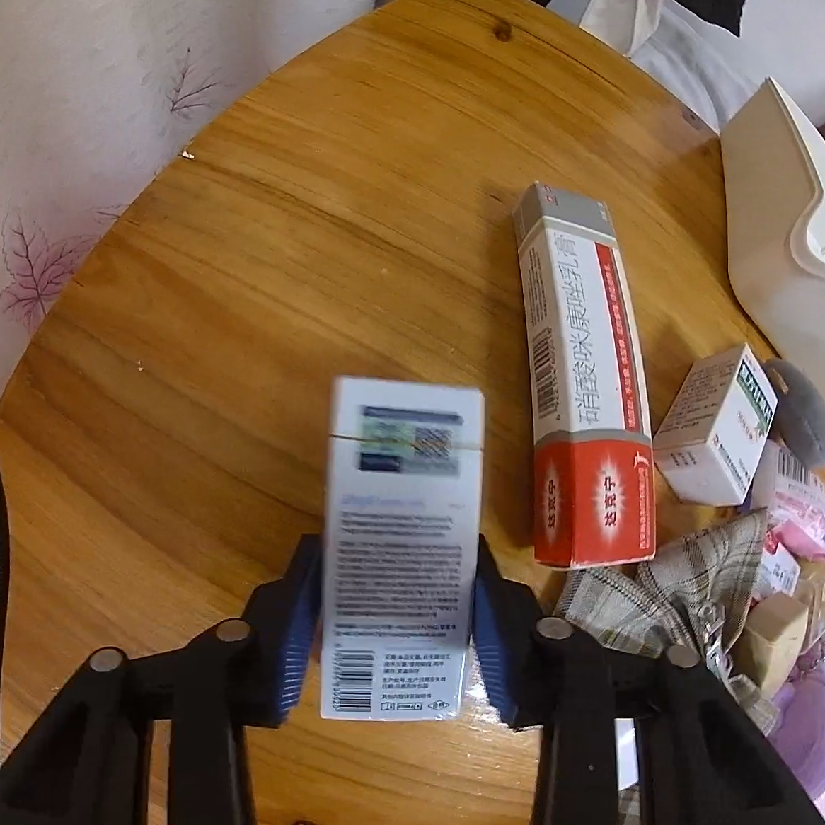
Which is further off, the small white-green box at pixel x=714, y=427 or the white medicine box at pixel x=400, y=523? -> The small white-green box lies farther out.
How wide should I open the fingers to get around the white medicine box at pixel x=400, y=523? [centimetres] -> Looks like 4.0 centimetres.
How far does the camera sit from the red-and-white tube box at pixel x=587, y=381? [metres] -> 0.130 metres, roughly.
